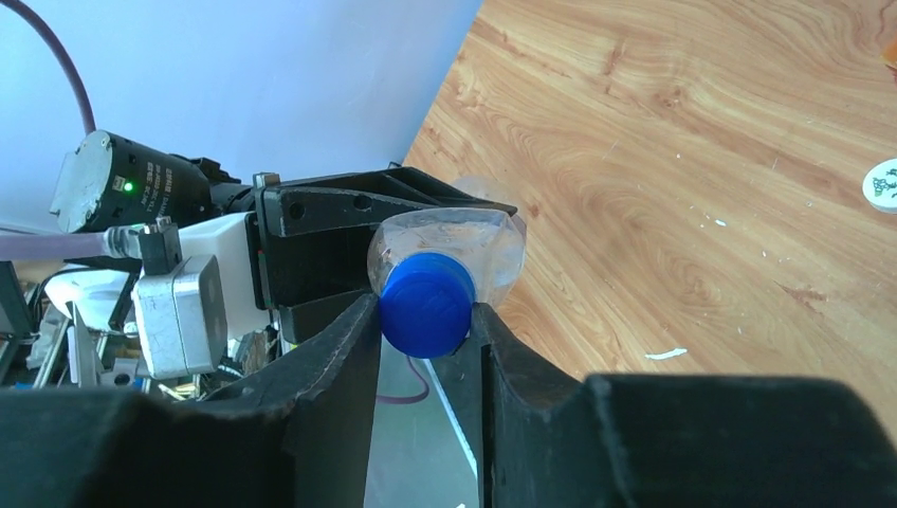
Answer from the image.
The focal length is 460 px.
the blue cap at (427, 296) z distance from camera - 13.7 cm.
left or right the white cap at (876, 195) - Right.
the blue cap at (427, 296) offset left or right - 0.1 cm to the right.
